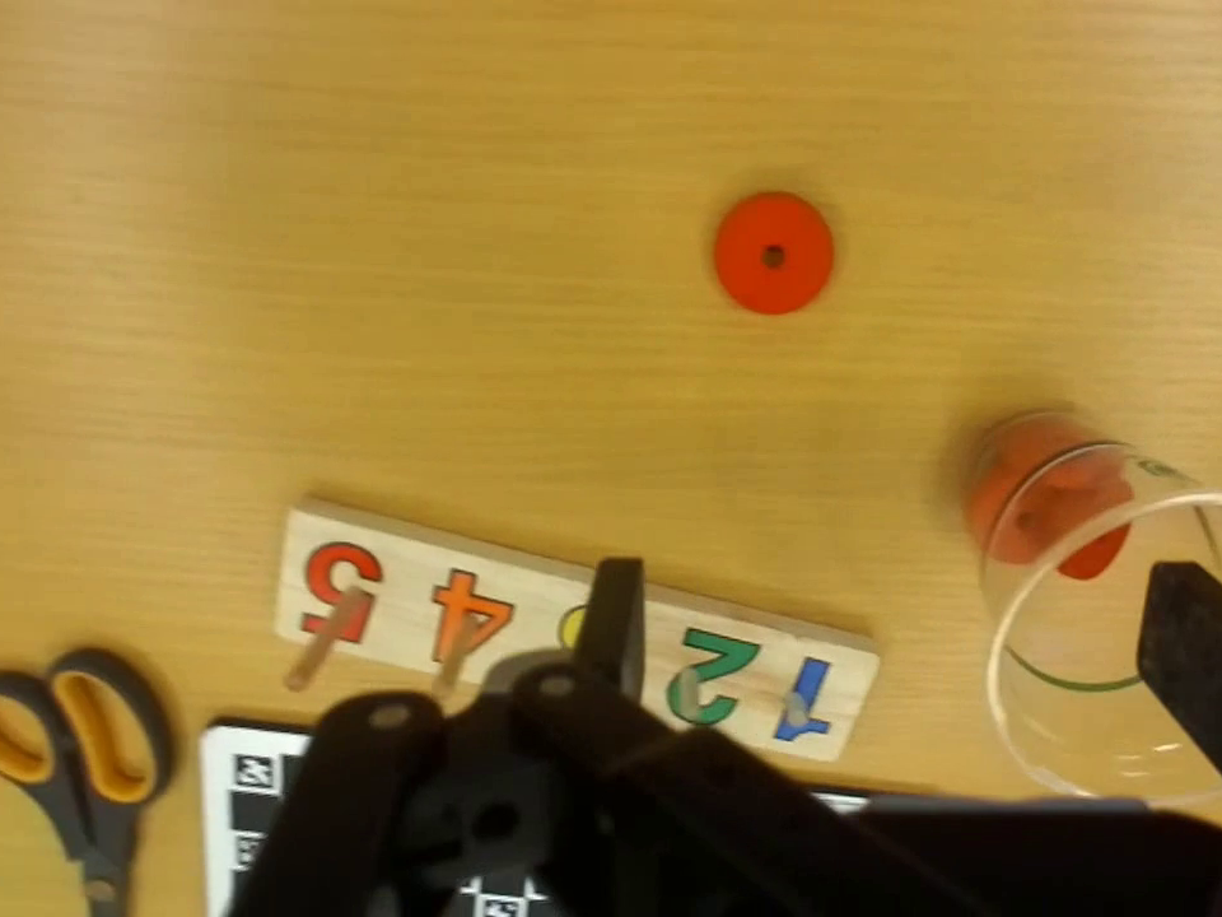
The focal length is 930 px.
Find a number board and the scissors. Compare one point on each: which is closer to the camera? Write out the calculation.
Number board: at (537, 592), depth ≈ 33.3 cm
Scissors: at (101, 829), depth ≈ 37.1 cm
Compare the depths: 33.3 < 37.1
Closer to the camera: number board
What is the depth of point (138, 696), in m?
0.349
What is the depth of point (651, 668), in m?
0.348
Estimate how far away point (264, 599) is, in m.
0.343
